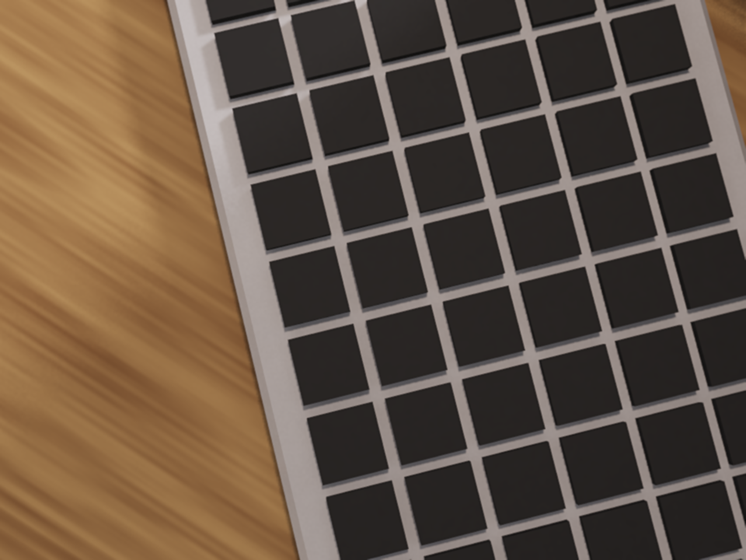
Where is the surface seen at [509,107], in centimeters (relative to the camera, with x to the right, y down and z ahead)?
(3.3, -4.2, 24.2)

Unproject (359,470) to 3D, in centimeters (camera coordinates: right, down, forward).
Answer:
(-0.3, 4.4, 23.4)

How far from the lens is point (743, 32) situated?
26.3 cm

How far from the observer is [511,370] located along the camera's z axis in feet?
0.778

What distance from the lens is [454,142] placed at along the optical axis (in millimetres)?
241

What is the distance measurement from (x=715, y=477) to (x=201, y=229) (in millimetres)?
140

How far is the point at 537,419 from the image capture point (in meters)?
0.236

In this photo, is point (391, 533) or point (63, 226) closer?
point (391, 533)

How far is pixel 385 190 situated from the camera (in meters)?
0.240

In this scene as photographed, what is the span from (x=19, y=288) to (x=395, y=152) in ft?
0.331

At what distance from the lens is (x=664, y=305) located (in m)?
0.239

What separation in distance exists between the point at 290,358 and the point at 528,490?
2.53 inches

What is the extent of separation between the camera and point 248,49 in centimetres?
24.2

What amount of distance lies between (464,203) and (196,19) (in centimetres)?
7.9

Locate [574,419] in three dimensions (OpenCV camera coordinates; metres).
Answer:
(0.048, 0.033, 0.237)

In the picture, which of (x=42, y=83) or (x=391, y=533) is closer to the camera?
(x=391, y=533)

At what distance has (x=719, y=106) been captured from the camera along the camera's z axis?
0.247 metres

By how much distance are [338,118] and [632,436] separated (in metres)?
0.104

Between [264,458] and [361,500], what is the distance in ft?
0.100

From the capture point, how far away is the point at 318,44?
0.795 ft
